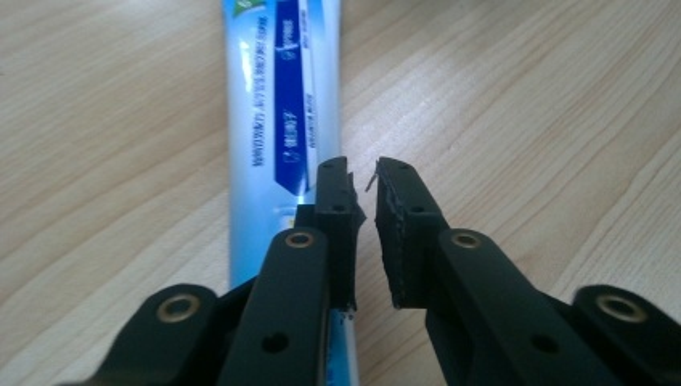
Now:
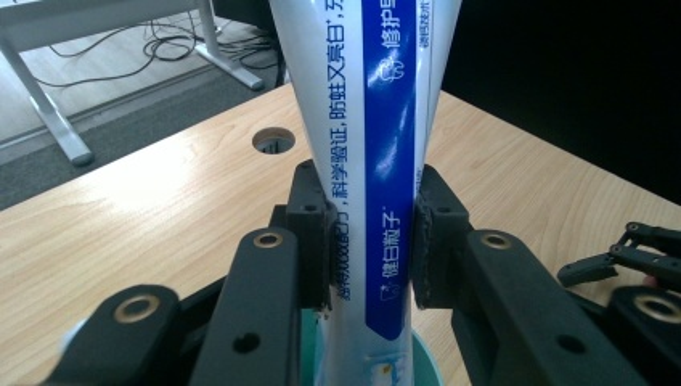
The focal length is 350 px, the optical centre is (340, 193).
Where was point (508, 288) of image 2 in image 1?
on the gripper
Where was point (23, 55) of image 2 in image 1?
out of view
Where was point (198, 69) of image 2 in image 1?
out of view
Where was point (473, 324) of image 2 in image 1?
on the gripper
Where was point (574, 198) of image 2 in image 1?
out of view
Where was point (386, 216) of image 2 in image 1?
moved
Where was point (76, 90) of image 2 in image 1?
out of view
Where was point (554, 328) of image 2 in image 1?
on the gripper
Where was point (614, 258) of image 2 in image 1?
out of view
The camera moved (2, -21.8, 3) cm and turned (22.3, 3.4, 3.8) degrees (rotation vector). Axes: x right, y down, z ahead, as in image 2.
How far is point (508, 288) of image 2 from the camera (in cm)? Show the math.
In image 1: it moves with the camera, so can't triangulate
Depth: about 6.1 cm
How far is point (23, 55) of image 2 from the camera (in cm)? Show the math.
In image 1: out of view, so can't triangulate
Depth: about 156.6 cm
